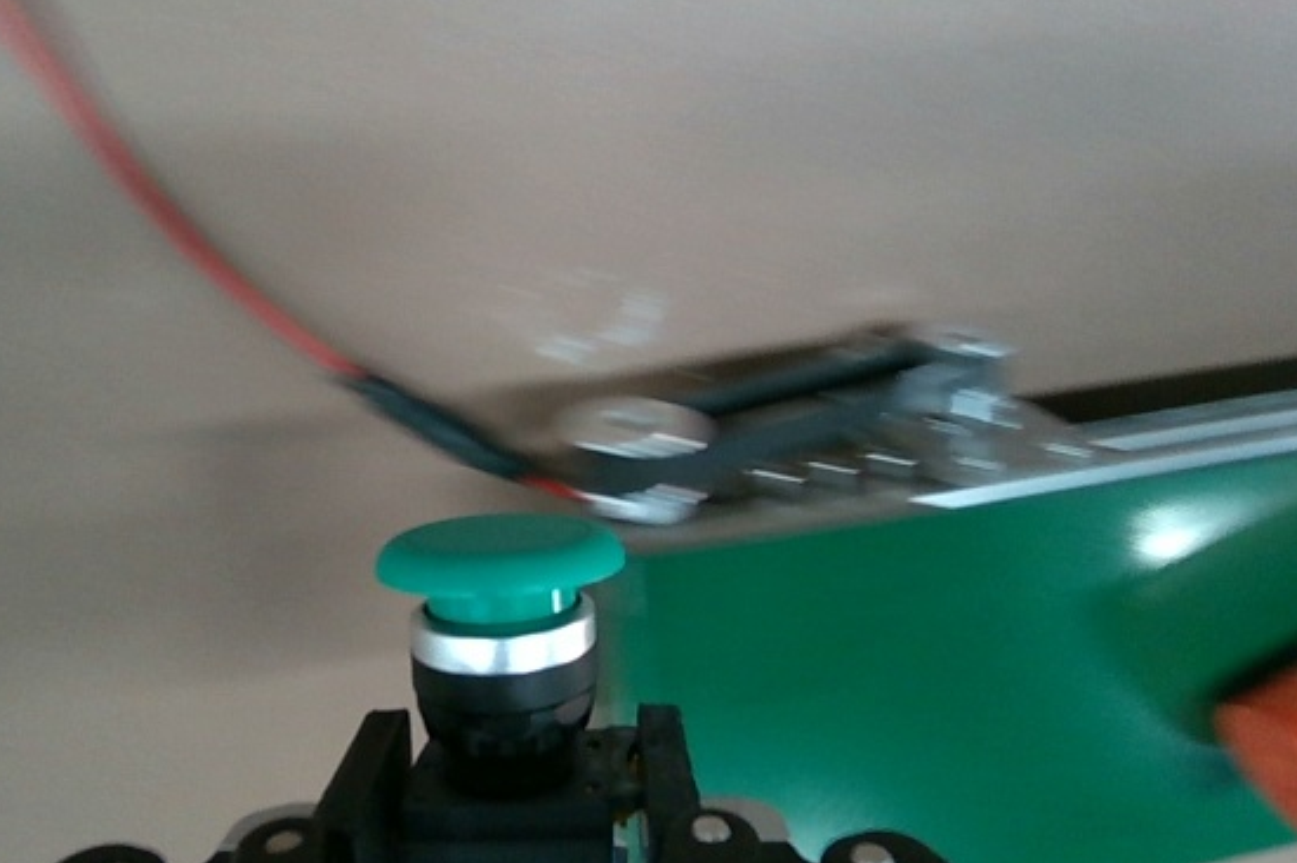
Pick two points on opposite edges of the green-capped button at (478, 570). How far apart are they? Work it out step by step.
Real span ≈ 3.7 cm
Opposite edges: (376, 570), (619, 570)
Apparent span = 619 - 376 = 243 px
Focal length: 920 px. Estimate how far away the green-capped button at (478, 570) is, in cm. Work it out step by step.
Distance = focal length × real span / apparent span = 920 × 3.7 / 243 = 14.0 cm
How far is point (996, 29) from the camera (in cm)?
25.0
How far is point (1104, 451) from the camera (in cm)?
23.5
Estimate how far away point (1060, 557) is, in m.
0.234
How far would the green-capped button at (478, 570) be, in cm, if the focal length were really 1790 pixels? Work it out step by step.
Distance = focal length × real span / apparent span = 1790 × 3.7 / 243 = 27.3 cm
